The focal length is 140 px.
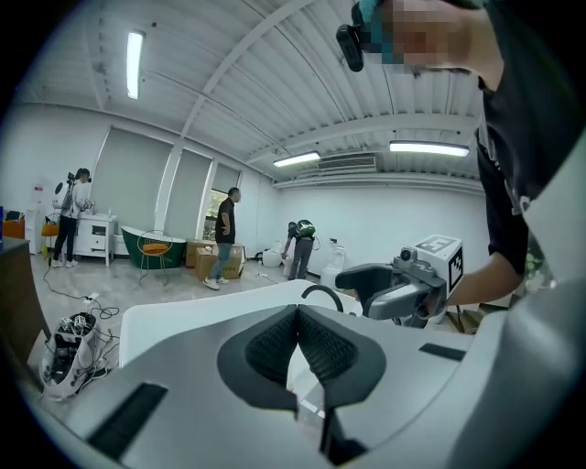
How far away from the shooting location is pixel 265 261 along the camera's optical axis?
4.29m

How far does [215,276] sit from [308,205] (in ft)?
11.00

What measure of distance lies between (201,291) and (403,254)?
2.65 meters

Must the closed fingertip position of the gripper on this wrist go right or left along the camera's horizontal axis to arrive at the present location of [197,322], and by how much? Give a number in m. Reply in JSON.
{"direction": "left", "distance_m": 0.543}

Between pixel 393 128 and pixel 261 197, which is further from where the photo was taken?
pixel 261 197

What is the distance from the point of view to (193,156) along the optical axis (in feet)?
9.62

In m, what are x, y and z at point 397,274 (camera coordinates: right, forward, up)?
(0.211, 0.235, -0.081)

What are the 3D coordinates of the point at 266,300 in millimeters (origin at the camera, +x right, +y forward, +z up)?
(-212, 1041, -538)

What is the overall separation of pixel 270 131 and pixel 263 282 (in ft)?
10.99

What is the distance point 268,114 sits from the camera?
6.716ft

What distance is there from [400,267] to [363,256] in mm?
3517

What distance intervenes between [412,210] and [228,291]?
4.37 m

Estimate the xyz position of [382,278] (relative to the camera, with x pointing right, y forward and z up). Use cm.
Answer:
(18.5, 25.1, -9.3)

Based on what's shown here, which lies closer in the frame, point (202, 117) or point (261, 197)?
point (202, 117)

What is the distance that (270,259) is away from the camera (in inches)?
169.25

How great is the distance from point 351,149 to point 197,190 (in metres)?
3.96

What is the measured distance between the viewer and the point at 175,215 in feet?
9.54

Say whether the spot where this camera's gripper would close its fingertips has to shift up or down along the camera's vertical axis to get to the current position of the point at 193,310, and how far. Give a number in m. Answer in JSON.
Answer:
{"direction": "down", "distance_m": 0.416}

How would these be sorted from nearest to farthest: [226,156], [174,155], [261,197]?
1. [174,155]
2. [226,156]
3. [261,197]

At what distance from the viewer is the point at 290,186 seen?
4.61 m

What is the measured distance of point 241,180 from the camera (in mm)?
4114

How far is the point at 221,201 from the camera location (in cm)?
397.2

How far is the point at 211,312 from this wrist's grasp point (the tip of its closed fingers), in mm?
916

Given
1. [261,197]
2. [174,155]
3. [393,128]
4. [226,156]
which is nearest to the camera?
[393,128]

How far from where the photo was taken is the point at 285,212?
16.430 ft

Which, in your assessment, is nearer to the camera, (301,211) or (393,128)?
(393,128)

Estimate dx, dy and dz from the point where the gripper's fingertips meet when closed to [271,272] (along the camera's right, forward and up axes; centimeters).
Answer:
(-62.4, 369.4, -103.1)
